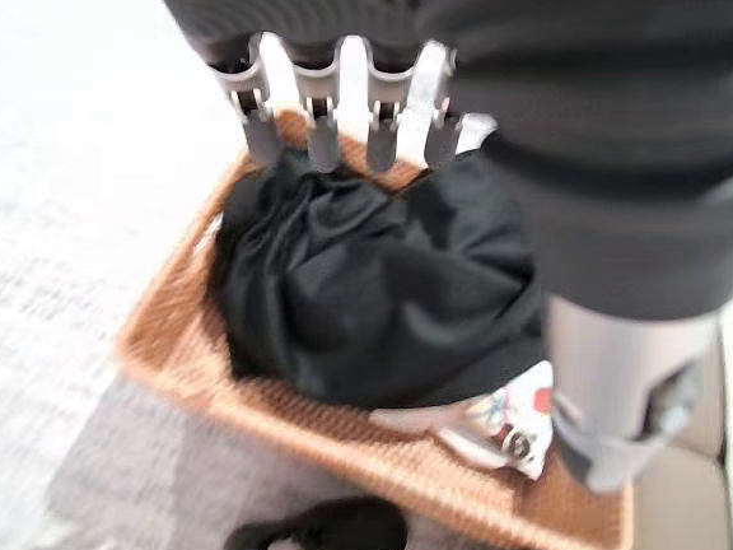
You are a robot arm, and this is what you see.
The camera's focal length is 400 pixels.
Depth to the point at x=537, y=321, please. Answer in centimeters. 29.4 cm.
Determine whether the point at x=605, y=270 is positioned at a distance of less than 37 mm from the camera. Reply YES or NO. NO.
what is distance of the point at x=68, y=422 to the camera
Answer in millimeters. 427 mm.
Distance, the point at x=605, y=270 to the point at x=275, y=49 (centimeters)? 87.0 cm.
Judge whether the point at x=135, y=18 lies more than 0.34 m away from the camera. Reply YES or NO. YES.
